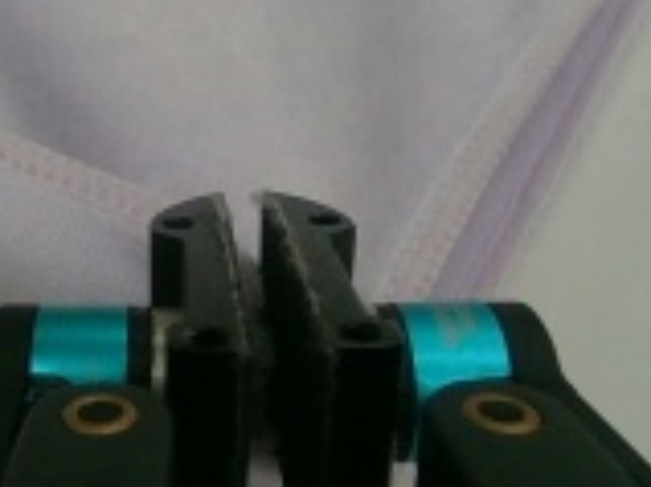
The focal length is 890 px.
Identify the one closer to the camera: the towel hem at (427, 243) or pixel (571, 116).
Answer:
the towel hem at (427, 243)
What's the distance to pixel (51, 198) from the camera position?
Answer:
about 0.143m
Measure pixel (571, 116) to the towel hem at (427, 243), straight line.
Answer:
about 0.050m
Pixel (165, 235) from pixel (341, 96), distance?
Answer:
about 0.079m
